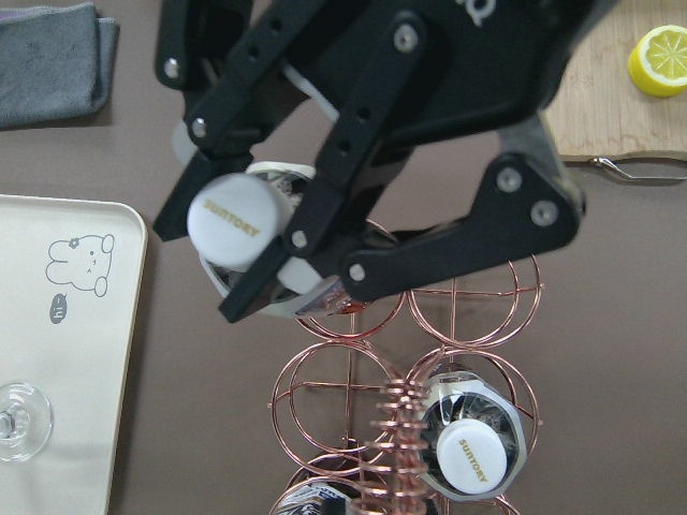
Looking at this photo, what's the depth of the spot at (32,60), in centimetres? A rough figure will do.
50 centimetres
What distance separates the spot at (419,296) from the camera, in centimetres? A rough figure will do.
45 centimetres
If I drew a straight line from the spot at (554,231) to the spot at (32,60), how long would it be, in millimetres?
569 millimetres
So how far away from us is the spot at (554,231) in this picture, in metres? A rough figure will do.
0.11 metres
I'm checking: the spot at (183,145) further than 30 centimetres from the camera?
no
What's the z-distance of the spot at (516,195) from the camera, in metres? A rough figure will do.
0.11 metres
